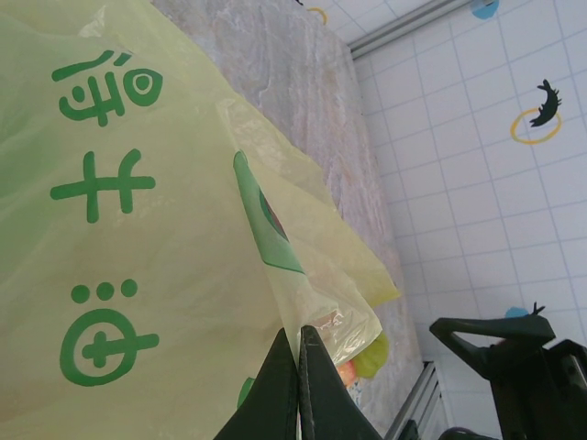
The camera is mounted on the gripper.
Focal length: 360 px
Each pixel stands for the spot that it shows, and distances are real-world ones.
- distance the point at (481,397) to the point at (150,74): 85 cm
- larger camera distance the point at (27,384) or the point at (177,190): The point at (177,190)
- the point at (16,140) depth value: 20 cm
- farther from viewpoint the point at (150,74) vs the point at (293,60): The point at (293,60)
- measured distance the point at (27,384) to the point at (16,140): 13 cm
- deeper object, the point at (481,397) vs the point at (14,207): The point at (481,397)
